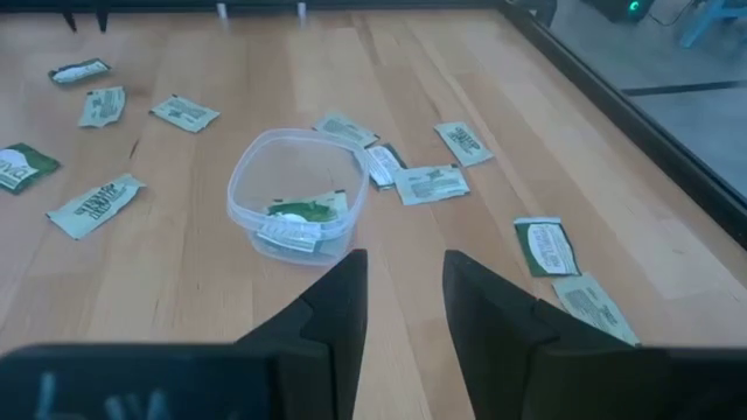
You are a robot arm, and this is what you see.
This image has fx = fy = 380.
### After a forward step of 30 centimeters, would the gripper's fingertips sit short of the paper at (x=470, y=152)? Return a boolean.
false

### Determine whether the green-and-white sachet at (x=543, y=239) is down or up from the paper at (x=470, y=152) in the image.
down

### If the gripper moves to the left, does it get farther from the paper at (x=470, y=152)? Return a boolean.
true

